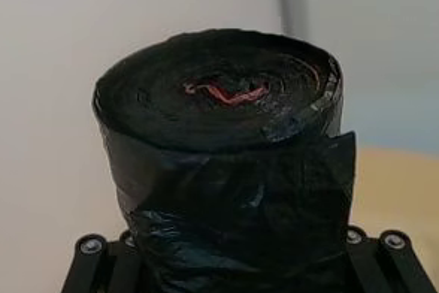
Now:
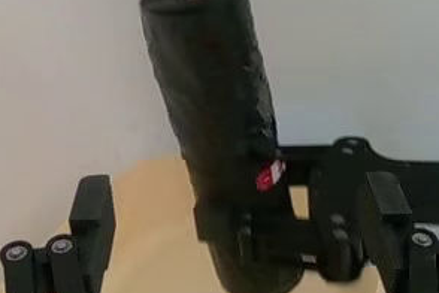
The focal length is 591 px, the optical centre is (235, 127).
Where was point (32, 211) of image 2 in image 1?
hidden
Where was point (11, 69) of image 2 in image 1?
hidden
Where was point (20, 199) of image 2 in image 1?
hidden
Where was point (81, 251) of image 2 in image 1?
on the gripper
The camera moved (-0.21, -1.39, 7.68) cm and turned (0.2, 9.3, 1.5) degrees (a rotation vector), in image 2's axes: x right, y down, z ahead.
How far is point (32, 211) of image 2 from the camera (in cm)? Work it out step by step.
In image 1: hidden, so can't triangulate
Depth ~ 50.8 cm
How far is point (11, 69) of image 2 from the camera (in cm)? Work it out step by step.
In image 1: hidden, so can't triangulate
Depth ~ 47.5 cm
